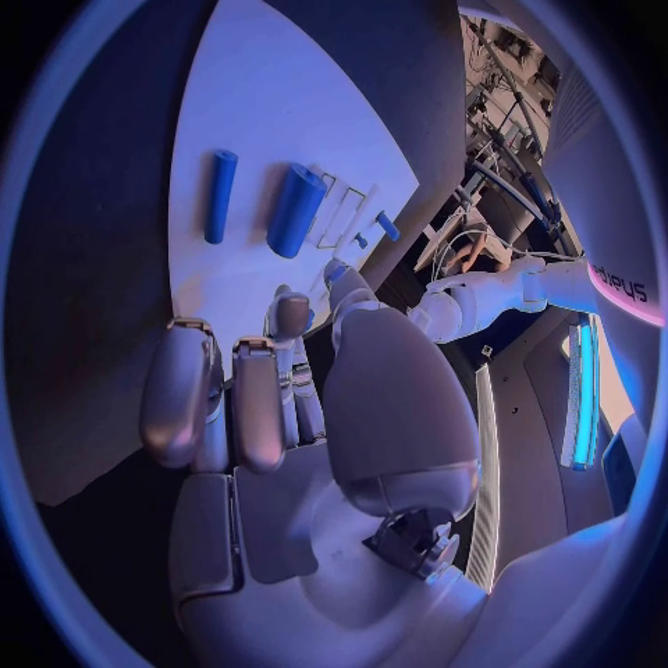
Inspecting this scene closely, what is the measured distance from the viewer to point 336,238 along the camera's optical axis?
8.60 inches

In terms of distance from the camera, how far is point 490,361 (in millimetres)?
2383

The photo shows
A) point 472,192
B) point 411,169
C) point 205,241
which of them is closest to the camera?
point 205,241

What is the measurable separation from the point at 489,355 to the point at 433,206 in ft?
9.838

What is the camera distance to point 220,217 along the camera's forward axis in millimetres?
100

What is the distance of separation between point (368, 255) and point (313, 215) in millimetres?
288

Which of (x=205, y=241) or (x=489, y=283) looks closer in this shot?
(x=205, y=241)

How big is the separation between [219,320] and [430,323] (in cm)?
36.9

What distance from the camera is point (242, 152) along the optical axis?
0.297 ft

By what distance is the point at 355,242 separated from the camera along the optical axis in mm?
299

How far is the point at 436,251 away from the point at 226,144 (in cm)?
190.7

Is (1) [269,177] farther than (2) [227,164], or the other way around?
(1) [269,177]

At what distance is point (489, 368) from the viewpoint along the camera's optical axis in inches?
91.90

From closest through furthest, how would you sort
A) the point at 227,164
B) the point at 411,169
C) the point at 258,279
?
1. the point at 227,164
2. the point at 258,279
3. the point at 411,169

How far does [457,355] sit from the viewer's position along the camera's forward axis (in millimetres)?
2246

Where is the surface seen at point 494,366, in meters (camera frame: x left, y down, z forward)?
(-2.625, 0.426, 2.250)

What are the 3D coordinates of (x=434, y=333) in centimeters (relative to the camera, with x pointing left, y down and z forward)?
(-22.0, 0.0, 35.1)

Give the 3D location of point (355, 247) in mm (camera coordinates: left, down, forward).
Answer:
(-47, -121, 314)

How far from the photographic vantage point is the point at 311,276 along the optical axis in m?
0.284

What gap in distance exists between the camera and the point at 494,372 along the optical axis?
2.203 m

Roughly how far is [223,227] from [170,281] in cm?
6.0

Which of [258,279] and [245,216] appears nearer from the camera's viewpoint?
[245,216]

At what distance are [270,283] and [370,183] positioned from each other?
0.164 metres
